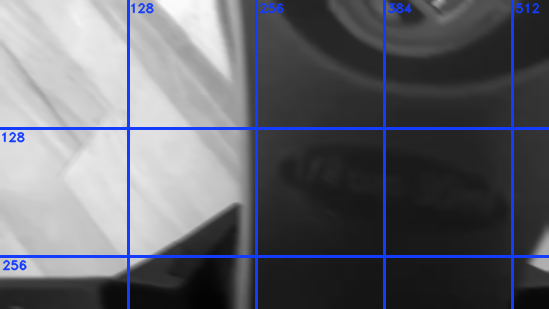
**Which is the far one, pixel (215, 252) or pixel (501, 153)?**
Pixel (215, 252).

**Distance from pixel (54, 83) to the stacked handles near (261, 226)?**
Around 5.8 inches.

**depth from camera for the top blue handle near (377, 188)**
Around 1.9 inches.

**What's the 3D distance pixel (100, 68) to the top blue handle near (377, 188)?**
Around 5.5 inches.

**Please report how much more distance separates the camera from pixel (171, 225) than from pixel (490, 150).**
Around 3.6 inches.

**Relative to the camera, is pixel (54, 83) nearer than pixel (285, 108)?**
No.

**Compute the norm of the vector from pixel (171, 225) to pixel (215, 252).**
Around 2.9 inches.

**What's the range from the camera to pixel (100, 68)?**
Around 5.6 inches.

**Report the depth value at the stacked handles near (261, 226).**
Around 2.2 inches.

